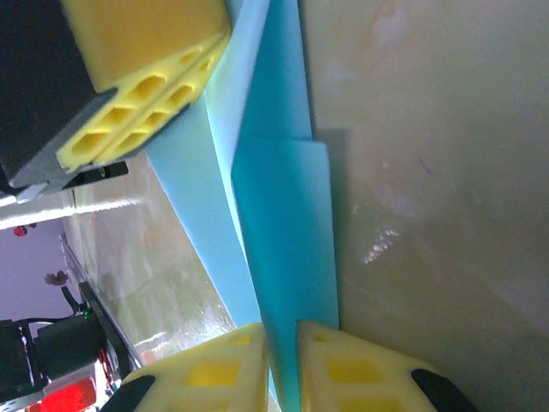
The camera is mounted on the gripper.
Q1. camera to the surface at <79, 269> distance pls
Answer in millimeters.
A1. 516 millimeters

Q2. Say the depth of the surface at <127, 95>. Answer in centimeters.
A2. 8.3 centimeters

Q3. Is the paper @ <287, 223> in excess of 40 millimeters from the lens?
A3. Yep

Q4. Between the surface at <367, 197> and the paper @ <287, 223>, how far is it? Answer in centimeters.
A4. 2.5 centimeters

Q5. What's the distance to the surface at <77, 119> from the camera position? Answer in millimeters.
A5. 76 millimeters

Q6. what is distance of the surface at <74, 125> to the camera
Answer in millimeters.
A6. 77 millimeters

